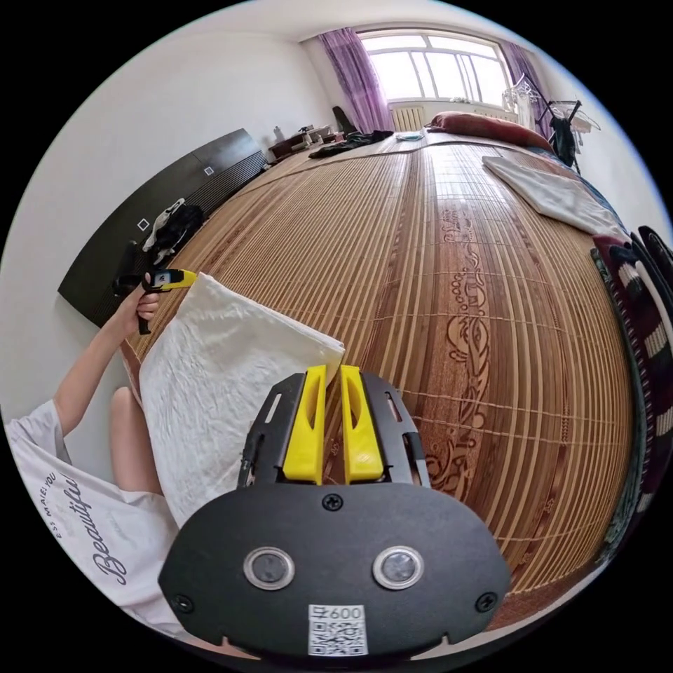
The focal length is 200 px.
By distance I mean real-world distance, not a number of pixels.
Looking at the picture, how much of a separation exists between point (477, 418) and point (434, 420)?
0.042m

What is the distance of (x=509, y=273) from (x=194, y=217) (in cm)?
156.7

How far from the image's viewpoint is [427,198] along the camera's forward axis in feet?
1.139

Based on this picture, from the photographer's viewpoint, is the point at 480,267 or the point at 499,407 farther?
the point at 480,267

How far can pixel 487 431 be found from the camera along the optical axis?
14.5 centimetres

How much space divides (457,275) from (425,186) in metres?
0.346

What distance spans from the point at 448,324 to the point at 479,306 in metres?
0.050

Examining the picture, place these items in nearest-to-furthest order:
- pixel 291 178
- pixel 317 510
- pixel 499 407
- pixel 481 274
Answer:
pixel 317 510, pixel 499 407, pixel 481 274, pixel 291 178

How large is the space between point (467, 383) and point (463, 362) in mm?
25

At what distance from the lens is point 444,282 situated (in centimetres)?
24.0

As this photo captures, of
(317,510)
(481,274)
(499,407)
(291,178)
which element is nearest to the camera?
(317,510)

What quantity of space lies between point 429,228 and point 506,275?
0.544 ft

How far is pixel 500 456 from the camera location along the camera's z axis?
12.9 cm

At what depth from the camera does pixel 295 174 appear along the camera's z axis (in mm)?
826

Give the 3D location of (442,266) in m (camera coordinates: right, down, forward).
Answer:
(0.153, -0.118, 0.254)

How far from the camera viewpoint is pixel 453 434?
159 mm

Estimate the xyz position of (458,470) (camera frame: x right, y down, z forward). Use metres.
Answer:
(0.110, 0.113, 0.140)

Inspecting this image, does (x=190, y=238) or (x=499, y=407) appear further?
(x=190, y=238)

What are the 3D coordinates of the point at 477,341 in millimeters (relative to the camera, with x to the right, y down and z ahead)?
(155, -6, 188)

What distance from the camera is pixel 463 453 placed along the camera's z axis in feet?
0.480

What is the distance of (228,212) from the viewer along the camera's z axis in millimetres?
869

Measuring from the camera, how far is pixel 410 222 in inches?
12.86
